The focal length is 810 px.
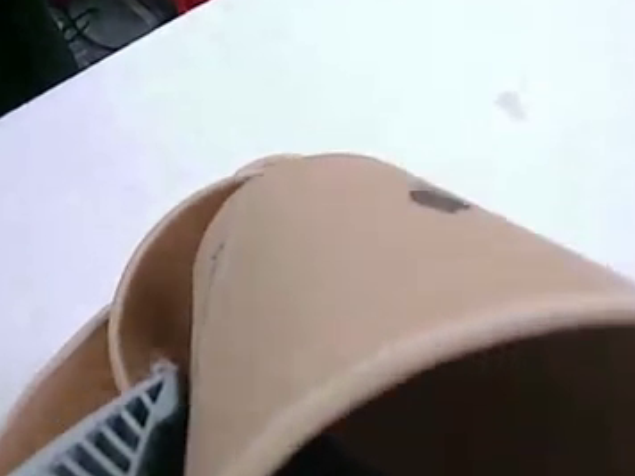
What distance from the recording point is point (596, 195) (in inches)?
14.09

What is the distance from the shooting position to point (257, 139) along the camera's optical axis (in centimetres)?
35.7

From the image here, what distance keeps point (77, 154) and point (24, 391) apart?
4.17 inches

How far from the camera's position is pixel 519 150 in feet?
1.192

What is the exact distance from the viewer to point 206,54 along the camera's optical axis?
373mm

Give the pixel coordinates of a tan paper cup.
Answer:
(466, 325)

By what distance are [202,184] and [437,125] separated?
10.7 cm

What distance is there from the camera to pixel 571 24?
1.280 ft

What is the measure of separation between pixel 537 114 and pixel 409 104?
0.055m

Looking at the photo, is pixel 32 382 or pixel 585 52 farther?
pixel 585 52

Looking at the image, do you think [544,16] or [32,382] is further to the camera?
[544,16]

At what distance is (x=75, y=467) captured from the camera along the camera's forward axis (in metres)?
0.104

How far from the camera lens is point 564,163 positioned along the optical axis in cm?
36.3

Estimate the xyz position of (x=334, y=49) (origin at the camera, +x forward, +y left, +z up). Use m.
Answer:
(0.378, -0.008, 0.087)

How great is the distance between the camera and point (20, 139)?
0.350 metres

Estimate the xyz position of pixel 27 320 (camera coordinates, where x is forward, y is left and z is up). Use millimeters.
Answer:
(320, 118, -34)
